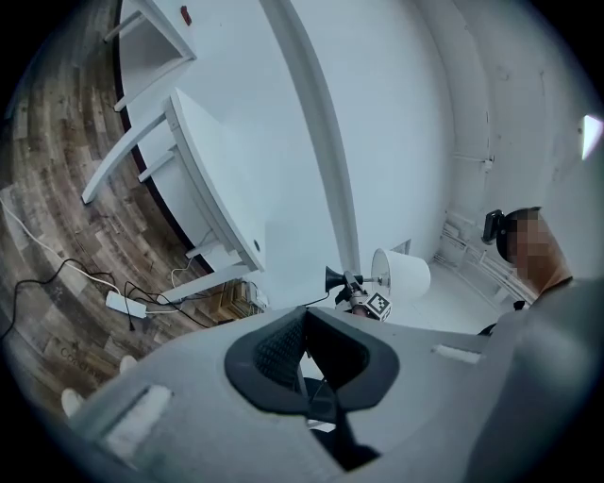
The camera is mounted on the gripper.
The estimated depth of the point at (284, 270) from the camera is 138.0 centimetres.
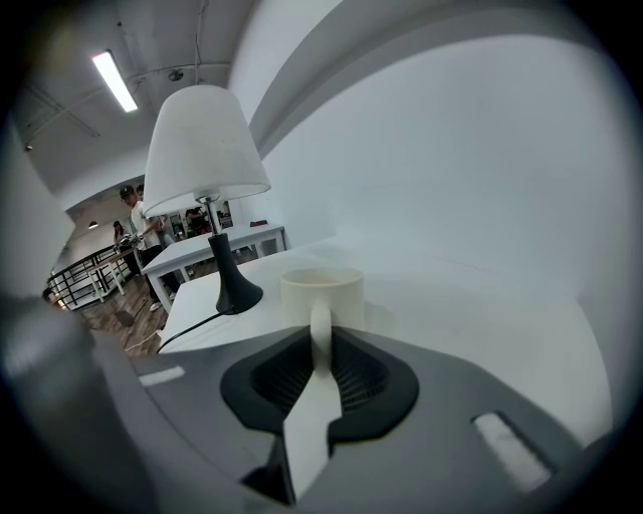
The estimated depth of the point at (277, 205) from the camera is 106.1 centimetres.
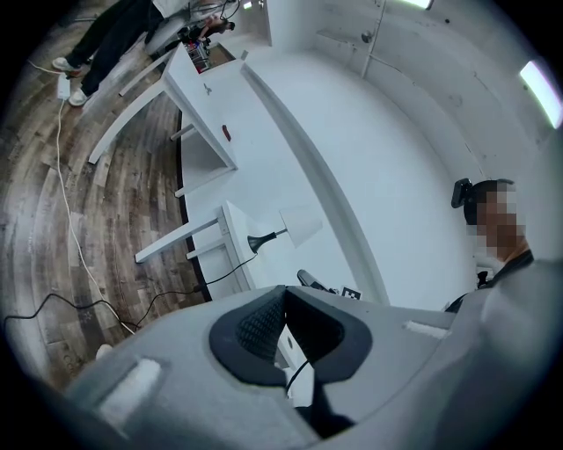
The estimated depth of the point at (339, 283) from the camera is 96.5 centimetres.
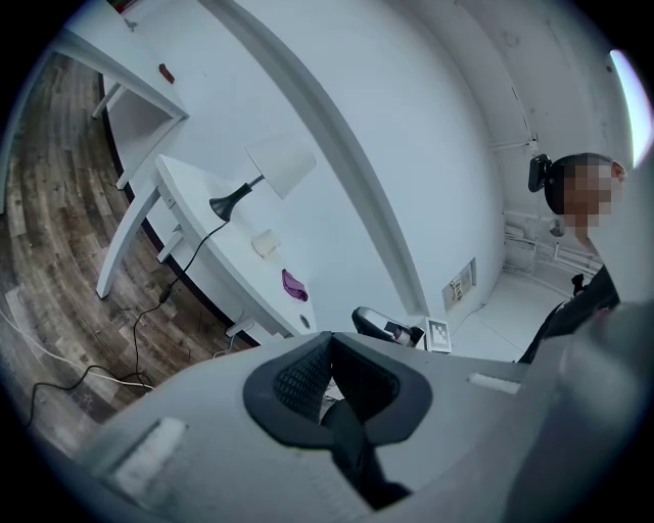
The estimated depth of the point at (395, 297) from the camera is 125.6 centimetres.
